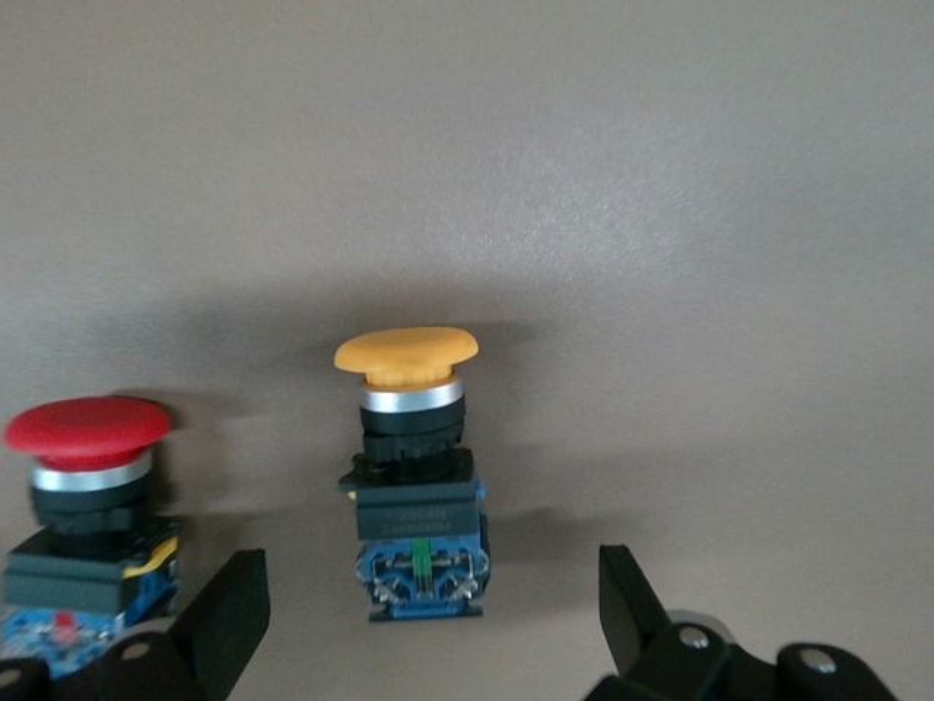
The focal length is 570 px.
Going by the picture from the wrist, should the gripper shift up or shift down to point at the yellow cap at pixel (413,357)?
up

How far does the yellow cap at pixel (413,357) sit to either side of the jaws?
left 4 millimeters

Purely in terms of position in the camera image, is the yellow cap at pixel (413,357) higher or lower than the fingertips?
higher

